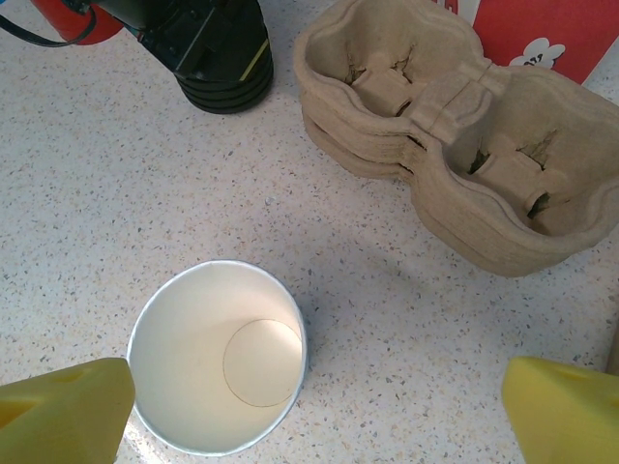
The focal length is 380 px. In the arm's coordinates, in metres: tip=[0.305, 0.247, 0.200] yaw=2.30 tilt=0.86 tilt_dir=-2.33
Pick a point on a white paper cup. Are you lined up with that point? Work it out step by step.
White paper cup: at (218, 359)
Going straight down, the gripper lands at: (339, 389)
Offset right in the image ≈ -0.087 m
Offset up in the image ≈ 0.020 m
Image right, in the arm's axes = (cos(yaw), sin(yaw)) = (cos(2.30), sin(2.30)) = (-0.666, 0.746)
Image up, in the arm's axes = (-sin(yaw), cos(yaw)) = (-0.746, -0.666)
Move = offset right * image right + offset up * image up = -0.087 * (-0.666, 0.746) + 0.020 * (-0.746, -0.666) = (0.043, -0.078) m
Goal = tip + move = (0.305, 0.247) + (0.043, -0.078) = (0.348, 0.169) m
Distance to move = sqrt(0.043^2 + (-0.078)^2) = 0.089 m
Lined up (within 0.02 m)? 0.089 >= 0.02, so no
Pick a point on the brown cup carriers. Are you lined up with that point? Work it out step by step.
Brown cup carriers: at (435, 127)
Going straight down, the gripper lands at: (339, 389)
Offset right in the image ≈ 0.065 m
Offset up in the image ≈ 0.142 m
Image right, in the arm's axes = (cos(yaw), sin(yaw)) = (cos(2.30), sin(2.30)) = (-0.666, 0.746)
Image up, in the arm's axes = (-sin(yaw), cos(yaw)) = (-0.746, -0.666)
Move = offset right * image right + offset up * image up = 0.065 * (-0.666, 0.746) + 0.142 * (-0.746, -0.666) = (-0.149, -0.046) m
Goal = tip + move = (0.305, 0.247) + (-0.149, -0.046) = (0.156, 0.201) m
Distance to move = sqrt((-0.149)^2 + (-0.046)^2) = 0.156 m
Lined up (within 0.02 m)? 0.156 >= 0.02, so no
